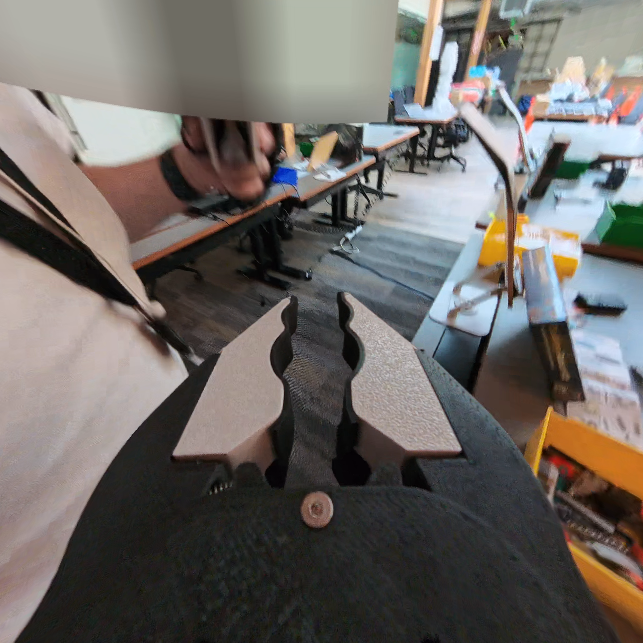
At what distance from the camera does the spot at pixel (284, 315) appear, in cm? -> 11.6
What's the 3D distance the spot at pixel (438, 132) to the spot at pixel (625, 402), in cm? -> 540.1
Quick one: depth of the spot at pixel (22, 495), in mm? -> 145
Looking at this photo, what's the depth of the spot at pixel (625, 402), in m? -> 0.578
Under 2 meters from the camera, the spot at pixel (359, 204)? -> No
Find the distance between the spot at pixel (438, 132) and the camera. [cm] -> 457.4
